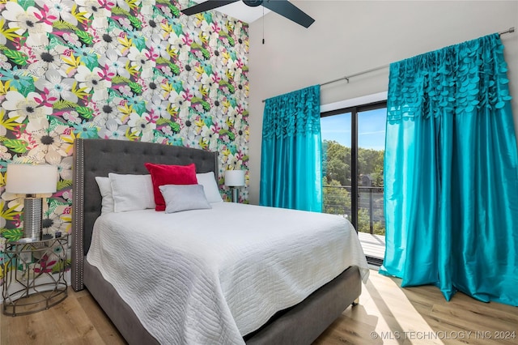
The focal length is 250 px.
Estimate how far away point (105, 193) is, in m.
2.389
